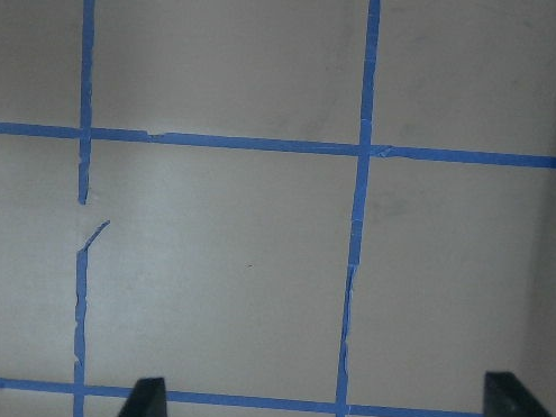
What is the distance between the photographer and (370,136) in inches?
17.69

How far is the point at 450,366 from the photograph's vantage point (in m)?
0.478

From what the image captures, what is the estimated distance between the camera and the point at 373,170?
0.454m

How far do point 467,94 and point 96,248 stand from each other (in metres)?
0.356

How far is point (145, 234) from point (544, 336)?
1.224 feet

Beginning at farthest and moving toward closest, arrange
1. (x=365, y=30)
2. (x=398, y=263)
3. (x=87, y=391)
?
(x=87, y=391) > (x=398, y=263) > (x=365, y=30)

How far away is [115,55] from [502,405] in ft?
1.358

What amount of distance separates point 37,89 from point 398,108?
0.314m

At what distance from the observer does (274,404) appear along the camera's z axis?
49.1 centimetres

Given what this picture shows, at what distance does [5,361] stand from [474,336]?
0.436 metres

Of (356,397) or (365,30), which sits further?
(356,397)

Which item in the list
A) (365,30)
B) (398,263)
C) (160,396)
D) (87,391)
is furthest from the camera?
(87,391)

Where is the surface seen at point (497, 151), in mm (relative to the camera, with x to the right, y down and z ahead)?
(190, -50, 447)

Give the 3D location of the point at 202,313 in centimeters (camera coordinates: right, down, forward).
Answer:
(-6.9, 9.6, 48.0)

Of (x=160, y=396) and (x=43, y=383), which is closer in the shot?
(x=160, y=396)

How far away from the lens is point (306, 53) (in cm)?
44.1

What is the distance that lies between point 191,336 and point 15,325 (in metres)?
0.165

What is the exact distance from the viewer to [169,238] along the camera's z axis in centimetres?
47.0

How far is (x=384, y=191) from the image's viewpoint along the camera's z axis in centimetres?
45.6

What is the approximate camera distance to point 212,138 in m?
0.455

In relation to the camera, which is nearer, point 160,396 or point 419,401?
point 160,396

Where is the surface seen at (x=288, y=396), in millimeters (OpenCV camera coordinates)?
(10, 175, 489)

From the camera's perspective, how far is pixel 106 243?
18.62 inches
